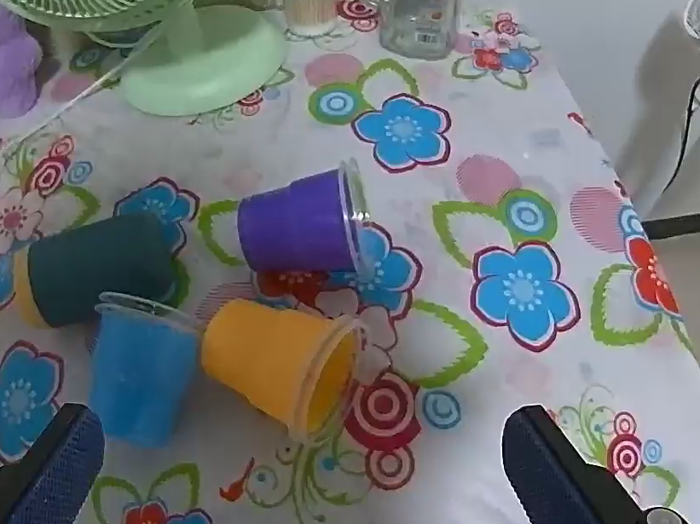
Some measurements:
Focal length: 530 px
If your gaze crosses the photo side to side and lands on the orange cup at column 289, row 361 earlier than the blue cup at column 147, row 346, which edge is it heading toward, right or left? -> Left
Interpolating halfway from the orange cup at column 289, row 361 toward the blue cup at column 147, row 346, is the new point to the left or right of where you started? -> Left
